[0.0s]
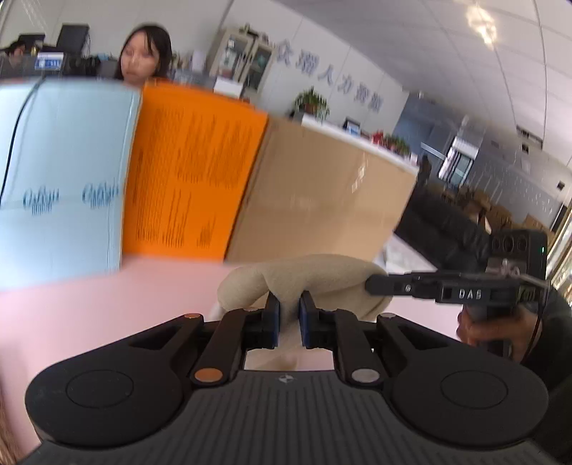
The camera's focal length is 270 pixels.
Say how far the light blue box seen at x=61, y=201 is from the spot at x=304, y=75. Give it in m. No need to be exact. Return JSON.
{"result_m": 4.67}

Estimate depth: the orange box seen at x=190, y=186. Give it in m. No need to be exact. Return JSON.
{"result_m": 0.39}

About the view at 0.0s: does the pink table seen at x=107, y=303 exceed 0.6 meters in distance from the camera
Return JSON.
{"result": false}

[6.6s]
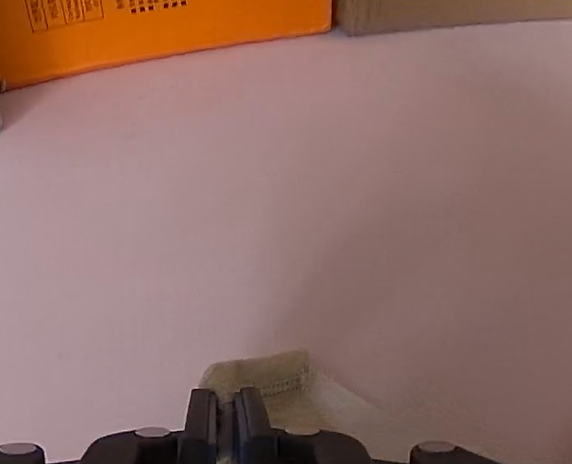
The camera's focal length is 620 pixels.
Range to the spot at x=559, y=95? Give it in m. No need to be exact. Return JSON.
{"result_m": 0.32}

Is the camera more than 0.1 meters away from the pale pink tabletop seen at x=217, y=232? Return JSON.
{"result": true}

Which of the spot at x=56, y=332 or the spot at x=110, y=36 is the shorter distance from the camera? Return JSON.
{"result": "spot at x=56, y=332"}

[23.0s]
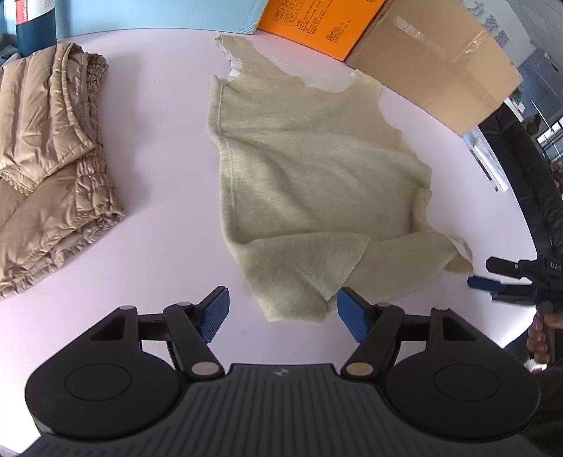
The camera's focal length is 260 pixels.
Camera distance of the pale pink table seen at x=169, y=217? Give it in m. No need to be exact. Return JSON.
{"result_m": 0.19}

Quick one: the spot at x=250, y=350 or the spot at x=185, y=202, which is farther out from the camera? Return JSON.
{"result": "spot at x=185, y=202"}

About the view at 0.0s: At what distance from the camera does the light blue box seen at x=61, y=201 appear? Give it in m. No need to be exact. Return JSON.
{"result_m": 0.24}

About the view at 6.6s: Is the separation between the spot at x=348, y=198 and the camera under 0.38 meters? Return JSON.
{"result": true}

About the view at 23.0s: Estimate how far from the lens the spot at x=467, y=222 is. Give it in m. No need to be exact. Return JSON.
{"result_m": 0.38}

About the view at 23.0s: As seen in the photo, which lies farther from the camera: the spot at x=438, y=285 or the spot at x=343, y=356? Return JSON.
{"result": "spot at x=438, y=285"}

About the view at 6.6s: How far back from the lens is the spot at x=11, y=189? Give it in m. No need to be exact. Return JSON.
{"result_m": 0.26}

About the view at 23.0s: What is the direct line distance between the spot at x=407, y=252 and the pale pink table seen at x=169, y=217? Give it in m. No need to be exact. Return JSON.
{"result_m": 0.24}

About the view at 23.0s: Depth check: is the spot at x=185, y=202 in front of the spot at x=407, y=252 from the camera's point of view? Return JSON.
{"result": true}

